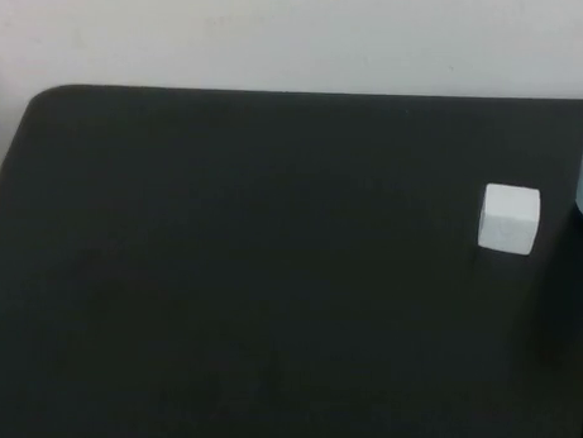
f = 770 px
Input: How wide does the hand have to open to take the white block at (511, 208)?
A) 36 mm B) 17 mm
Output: A)
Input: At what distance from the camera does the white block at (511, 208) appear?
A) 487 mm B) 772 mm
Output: A)
